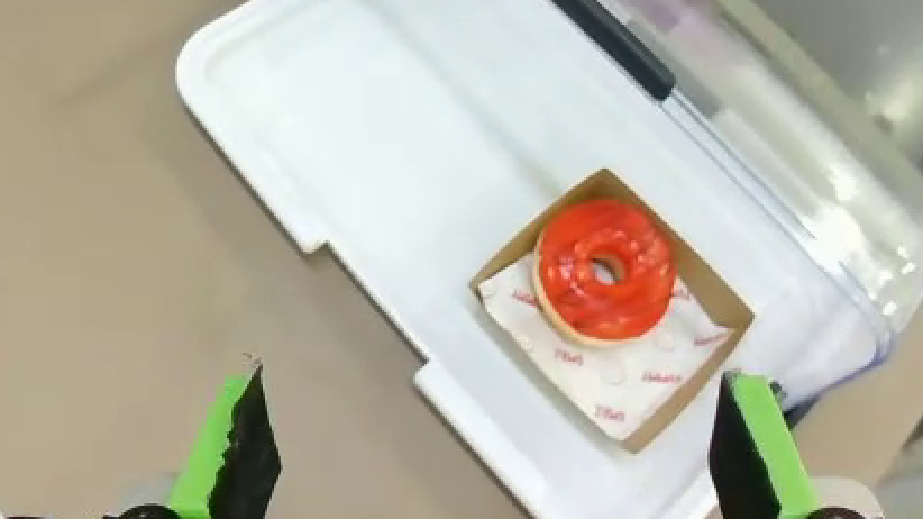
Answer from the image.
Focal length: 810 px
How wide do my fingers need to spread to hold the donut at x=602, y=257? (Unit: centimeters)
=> about 9.0 centimeters
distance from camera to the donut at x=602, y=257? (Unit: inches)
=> about 19.8 inches
